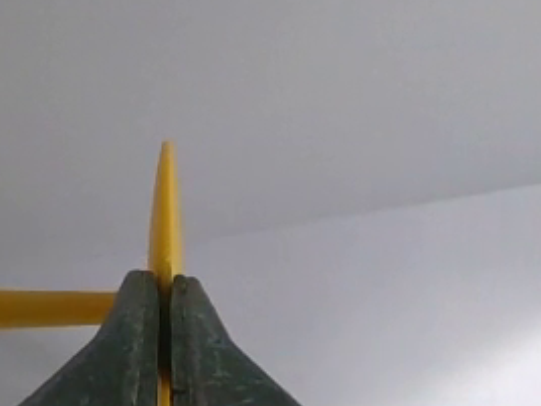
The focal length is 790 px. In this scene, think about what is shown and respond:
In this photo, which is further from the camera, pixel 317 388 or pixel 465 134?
pixel 317 388

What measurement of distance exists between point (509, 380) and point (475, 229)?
7.47 inches

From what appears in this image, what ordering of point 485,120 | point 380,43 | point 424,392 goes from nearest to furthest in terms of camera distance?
point 380,43
point 485,120
point 424,392

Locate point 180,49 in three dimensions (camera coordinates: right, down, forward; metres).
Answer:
(-0.061, -0.104, 0.530)

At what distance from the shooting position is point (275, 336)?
3.351 ft

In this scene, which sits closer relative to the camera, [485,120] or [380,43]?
[380,43]

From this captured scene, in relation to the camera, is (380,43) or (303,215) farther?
(303,215)

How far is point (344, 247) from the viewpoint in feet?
3.430

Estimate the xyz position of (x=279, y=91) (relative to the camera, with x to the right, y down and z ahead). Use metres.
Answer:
(0.006, -0.088, 0.633)

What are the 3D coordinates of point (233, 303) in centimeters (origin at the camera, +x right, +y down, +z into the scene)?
(-5.0, 13.0, 103.1)

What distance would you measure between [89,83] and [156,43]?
74 mm

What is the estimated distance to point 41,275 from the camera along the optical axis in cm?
103.8

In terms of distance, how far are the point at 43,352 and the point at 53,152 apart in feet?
1.351

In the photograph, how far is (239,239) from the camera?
3.449ft

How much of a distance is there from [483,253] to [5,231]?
0.602 meters

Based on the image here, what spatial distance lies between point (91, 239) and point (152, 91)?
19.20 inches

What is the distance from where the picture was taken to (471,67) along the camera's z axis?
641 millimetres

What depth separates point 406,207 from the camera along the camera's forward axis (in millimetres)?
1058

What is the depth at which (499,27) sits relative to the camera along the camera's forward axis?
0.580 metres

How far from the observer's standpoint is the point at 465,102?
0.719 metres

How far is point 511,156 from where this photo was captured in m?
0.918

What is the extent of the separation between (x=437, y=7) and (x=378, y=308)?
0.563 m

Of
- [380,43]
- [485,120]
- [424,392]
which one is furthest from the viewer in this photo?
[424,392]
